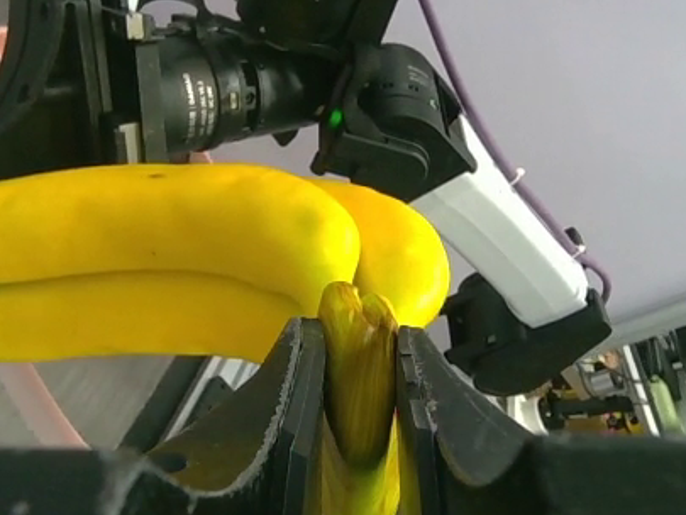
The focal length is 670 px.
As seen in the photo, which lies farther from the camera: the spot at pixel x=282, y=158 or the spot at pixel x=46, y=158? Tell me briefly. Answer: The spot at pixel x=282, y=158 sits farther back.
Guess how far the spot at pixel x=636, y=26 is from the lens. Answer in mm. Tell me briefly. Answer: 706 millimetres.
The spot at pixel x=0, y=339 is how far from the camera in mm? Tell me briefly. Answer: I'd estimate 215 millimetres.
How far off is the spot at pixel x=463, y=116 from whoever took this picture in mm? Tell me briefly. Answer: 395 millimetres, roughly.
